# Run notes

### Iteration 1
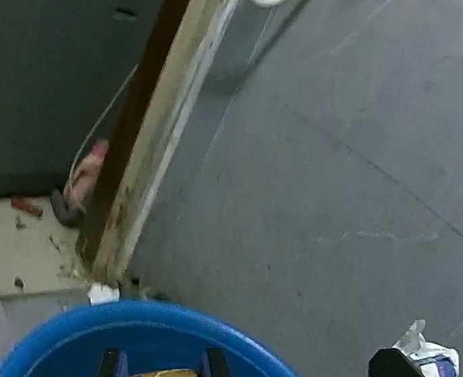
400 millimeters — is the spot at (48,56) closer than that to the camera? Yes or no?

no


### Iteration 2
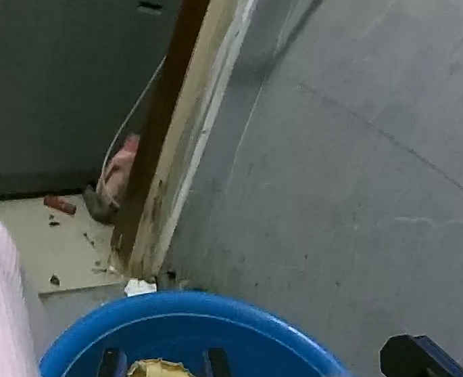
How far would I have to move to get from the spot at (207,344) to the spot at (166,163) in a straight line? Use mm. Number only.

559

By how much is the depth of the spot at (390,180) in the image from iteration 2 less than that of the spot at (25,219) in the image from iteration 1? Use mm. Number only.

396


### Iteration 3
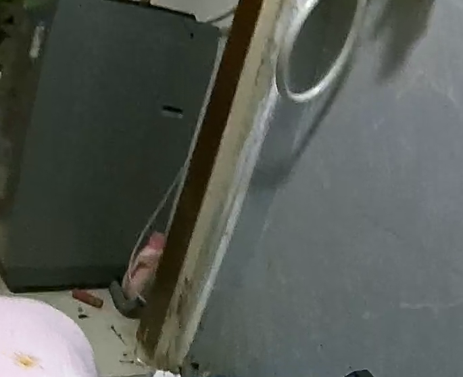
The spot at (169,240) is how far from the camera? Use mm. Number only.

992

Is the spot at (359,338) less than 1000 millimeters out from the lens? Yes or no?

yes

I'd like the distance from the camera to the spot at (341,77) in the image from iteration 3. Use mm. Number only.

834

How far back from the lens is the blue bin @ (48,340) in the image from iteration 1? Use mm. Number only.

265

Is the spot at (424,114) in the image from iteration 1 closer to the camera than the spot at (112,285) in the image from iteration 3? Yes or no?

yes

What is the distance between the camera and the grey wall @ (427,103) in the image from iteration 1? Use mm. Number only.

580

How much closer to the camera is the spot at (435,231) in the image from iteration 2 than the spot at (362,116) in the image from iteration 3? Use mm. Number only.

209

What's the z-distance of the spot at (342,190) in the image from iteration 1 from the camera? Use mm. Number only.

678

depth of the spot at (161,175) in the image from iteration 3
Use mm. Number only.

1210

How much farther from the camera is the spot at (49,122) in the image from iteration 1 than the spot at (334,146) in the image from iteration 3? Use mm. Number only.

193

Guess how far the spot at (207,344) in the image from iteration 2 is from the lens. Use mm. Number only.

350

